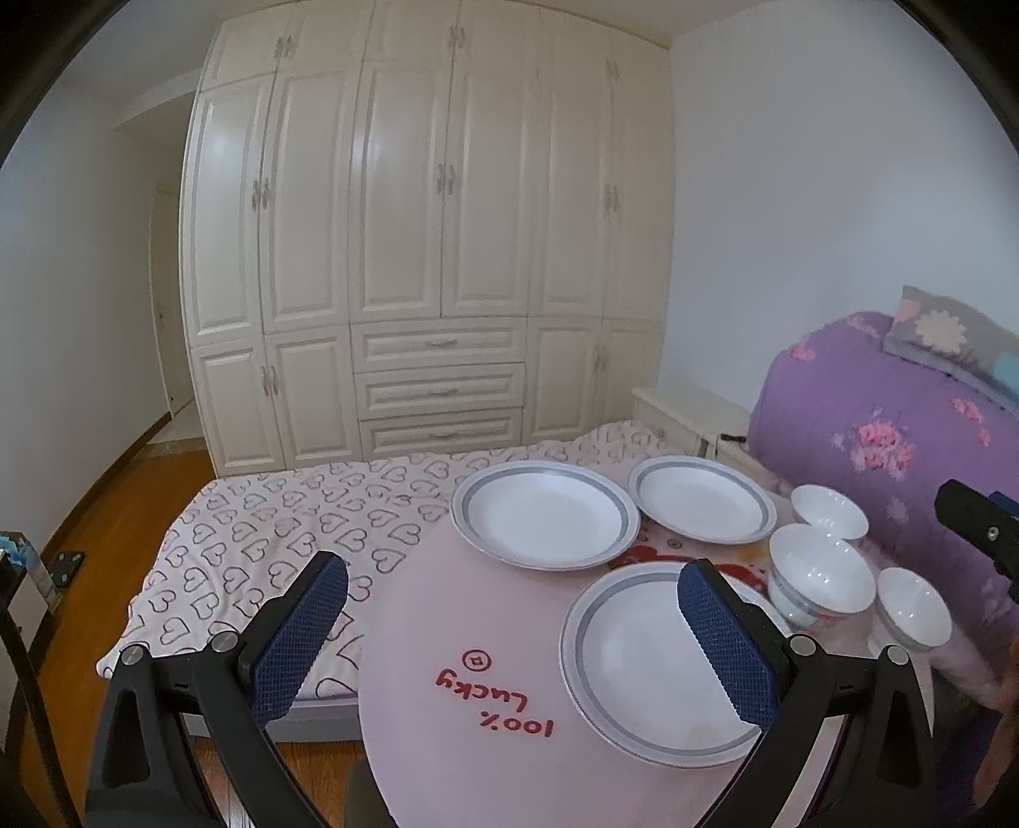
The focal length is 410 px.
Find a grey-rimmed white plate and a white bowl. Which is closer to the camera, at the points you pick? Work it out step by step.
Grey-rimmed white plate: at (528, 513), depth: about 46.4 cm
White bowl: at (822, 507), depth: about 42.1 cm
Depths: 42.1 < 46.4
Closer: white bowl
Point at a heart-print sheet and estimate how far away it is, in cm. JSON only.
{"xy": [246, 535], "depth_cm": 98.3}
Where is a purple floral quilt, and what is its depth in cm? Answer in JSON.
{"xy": [868, 423], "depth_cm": 48.2}
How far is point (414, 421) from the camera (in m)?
1.87
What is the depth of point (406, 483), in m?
1.33
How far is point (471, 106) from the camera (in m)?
1.32
